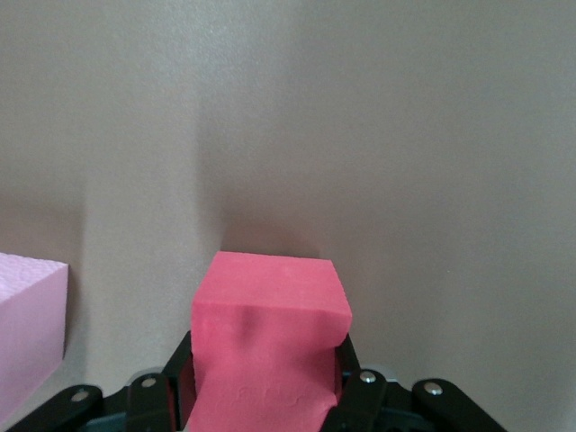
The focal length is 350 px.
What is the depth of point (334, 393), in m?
0.133
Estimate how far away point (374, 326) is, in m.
0.205
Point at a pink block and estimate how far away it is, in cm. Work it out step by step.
Location: (273, 315)
Edges: (193, 341), (337, 344)
Span in the image = √((337 - 193)² + (344 - 341)²) = 144 px
Physical span ≈ 5.3 cm
Depth = focal length · physical span / span in the image = 350 · 5.3 / 144 = 12.9 cm
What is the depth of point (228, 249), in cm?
18.7
